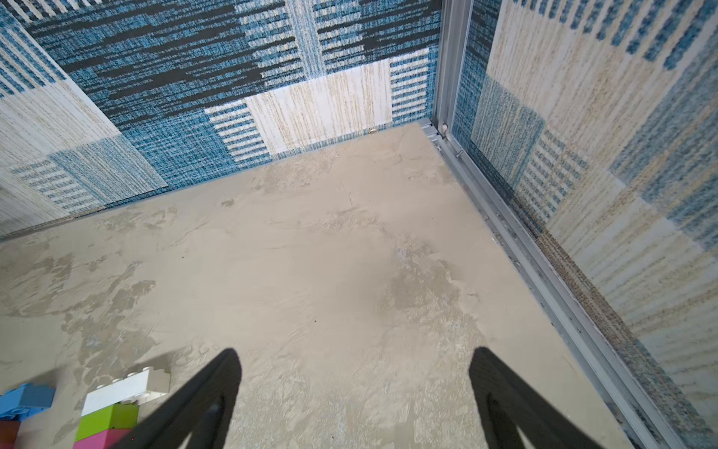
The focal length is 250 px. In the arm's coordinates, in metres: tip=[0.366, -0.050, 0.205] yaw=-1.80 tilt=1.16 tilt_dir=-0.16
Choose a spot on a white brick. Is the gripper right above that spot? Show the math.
White brick: at (124, 390)
Spot straight below the gripper: (385, 416)
Gap right in the picture ≈ -0.264 m
Gap up in the picture ≈ 0.018 m
Picture right, in the arm's axes = (cos(yaw), sin(yaw)) = (cos(-1.80), sin(-1.80)) = (-0.227, -0.974)
Picture up, in the arm's axes = (-sin(yaw), cos(yaw)) = (0.974, -0.227)
Move = gap right * picture right + gap up * picture up = -0.264 * (-0.227, -0.974) + 0.018 * (0.974, -0.227) = (0.077, 0.253) m
Target = tip + move = (0.366, -0.050) + (0.077, 0.253) = (0.443, 0.203) m
Length of the move = sqrt(0.077^2 + 0.253^2) = 0.264 m
Lined up (within 0.02 m)? 0.264 >= 0.02, so no
